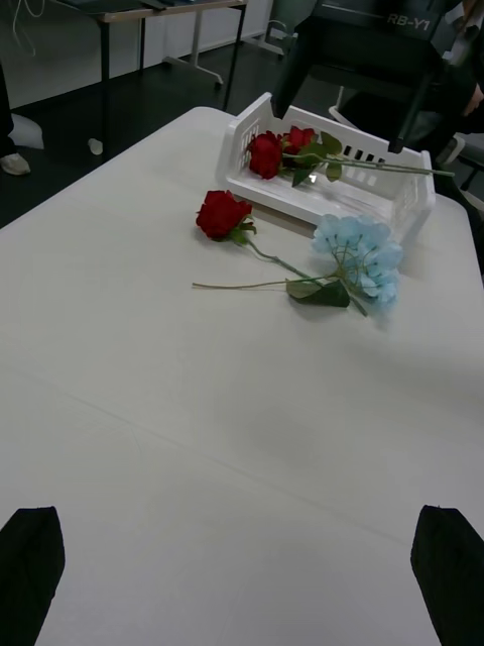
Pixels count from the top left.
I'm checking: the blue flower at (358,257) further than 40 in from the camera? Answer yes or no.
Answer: No.
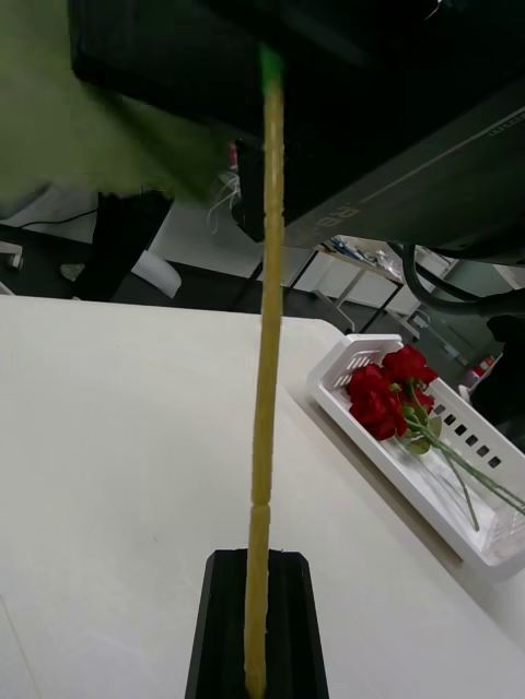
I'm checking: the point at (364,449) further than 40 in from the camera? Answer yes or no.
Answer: No.
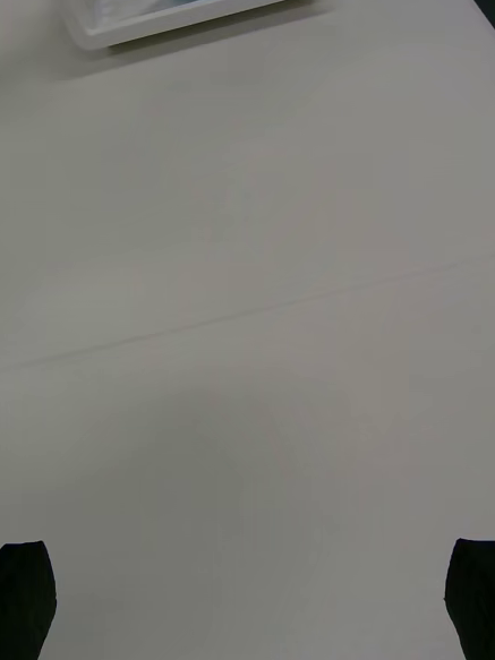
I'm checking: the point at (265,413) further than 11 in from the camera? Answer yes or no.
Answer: Yes.
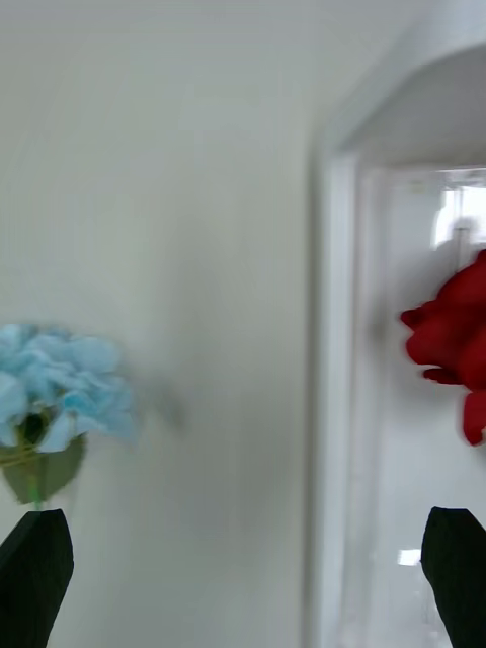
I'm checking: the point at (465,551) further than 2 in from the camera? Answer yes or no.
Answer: Yes.
